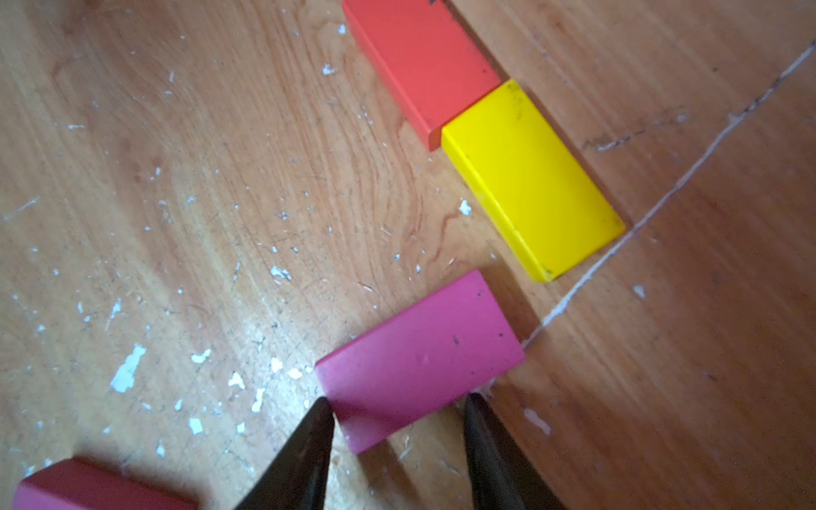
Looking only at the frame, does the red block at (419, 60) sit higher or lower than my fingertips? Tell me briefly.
In the frame, the red block at (419, 60) appears higher than the fingertips.

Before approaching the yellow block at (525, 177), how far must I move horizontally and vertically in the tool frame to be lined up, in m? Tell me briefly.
You'd move 0.040 m right and 0.066 m up.

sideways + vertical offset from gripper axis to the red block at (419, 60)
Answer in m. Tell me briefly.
Go 0.006 m right and 0.099 m up.

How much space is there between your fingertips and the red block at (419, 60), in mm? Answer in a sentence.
From the end effector fingertips to the red block at (419, 60) it is 116 mm.

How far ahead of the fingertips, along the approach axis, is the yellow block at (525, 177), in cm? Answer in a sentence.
Along where the gripper points, the separation between its tips and the yellow block at (525, 177) is 3.2 cm.

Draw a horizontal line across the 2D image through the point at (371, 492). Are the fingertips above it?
Yep.

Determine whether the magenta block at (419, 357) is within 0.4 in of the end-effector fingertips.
Nope

